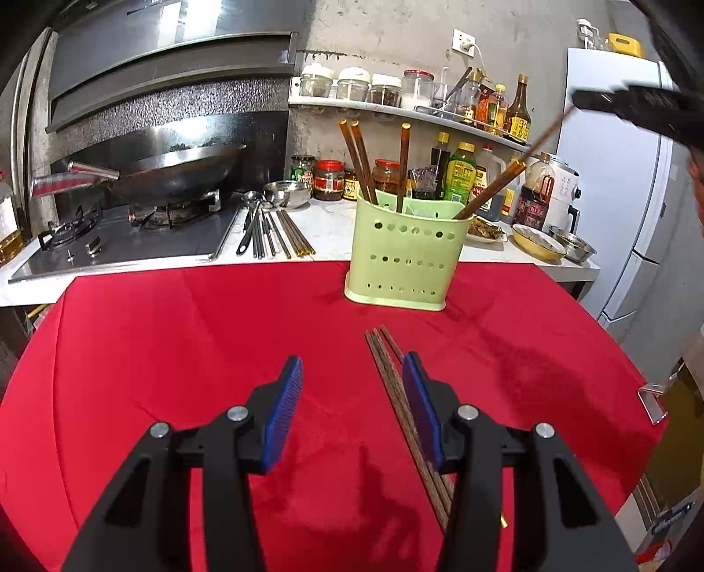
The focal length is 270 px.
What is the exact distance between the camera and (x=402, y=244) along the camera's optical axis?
0.31m

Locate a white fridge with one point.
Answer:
(616, 184)

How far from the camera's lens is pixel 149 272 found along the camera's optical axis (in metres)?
0.35

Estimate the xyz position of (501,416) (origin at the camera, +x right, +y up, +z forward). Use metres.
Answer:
(0.151, -0.121, 0.224)

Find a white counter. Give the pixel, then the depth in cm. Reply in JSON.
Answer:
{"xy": [330, 228], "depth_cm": 57.1}

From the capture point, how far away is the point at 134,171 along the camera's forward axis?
49.3 cm

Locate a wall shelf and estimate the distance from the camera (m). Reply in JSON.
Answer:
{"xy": [396, 110], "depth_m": 0.564}

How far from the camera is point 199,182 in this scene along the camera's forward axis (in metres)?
0.44

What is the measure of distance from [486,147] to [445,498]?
38.12 inches

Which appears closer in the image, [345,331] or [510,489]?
[510,489]

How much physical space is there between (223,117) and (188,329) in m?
0.64

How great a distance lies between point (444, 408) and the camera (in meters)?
0.08

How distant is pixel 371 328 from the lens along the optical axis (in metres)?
0.32

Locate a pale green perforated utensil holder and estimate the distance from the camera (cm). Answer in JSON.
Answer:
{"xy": [407, 260], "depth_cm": 32.4}

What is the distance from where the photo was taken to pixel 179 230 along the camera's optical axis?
1.543ft

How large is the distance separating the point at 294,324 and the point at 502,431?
10.33 inches

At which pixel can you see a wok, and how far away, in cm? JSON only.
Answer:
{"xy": [176, 172], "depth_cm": 37.2}

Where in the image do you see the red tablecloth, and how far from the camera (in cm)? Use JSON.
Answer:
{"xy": [198, 343], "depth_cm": 25.9}

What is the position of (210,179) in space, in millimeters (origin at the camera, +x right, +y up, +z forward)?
(-290, 239, 465)

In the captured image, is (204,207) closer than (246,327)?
No

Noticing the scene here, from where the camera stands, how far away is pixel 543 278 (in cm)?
49.0

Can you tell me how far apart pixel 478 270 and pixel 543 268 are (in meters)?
0.28

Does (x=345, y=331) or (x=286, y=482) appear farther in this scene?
(x=345, y=331)
